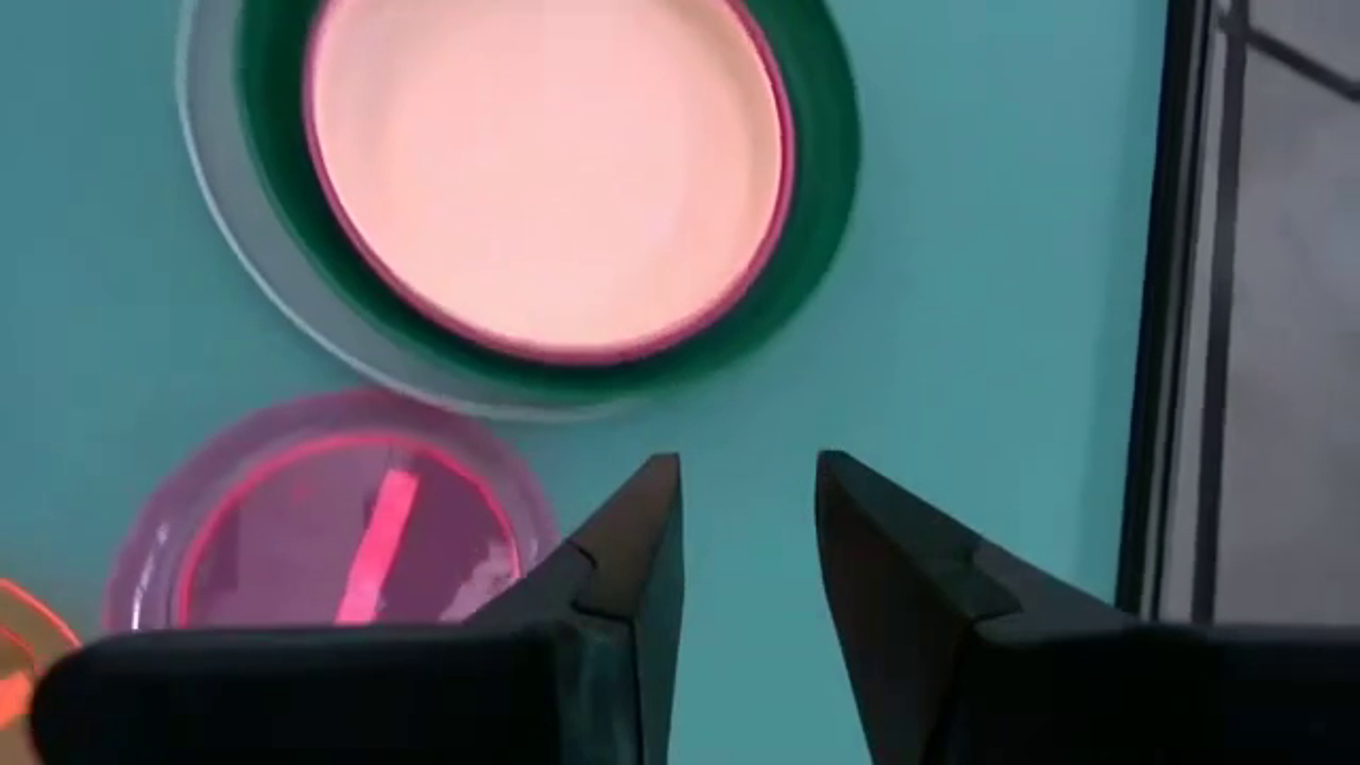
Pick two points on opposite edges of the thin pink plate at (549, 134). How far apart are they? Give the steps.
True span ≈ 19.5 cm
Edge pixels: (324, 182), (791, 182)
Span in the image = 791 − 324 = 467 px
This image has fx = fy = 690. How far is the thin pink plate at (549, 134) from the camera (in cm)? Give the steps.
Depth = focal length × true span / span in the image = 690 × 19.5 / 467 = 28.8 cm
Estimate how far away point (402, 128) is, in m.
0.274
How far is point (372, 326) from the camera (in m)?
0.255
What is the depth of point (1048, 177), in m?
0.409
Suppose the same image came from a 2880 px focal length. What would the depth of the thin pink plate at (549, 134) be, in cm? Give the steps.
Depth = focal length × true span / span in the image = 2880 × 19.5 / 467 = 120.3 cm
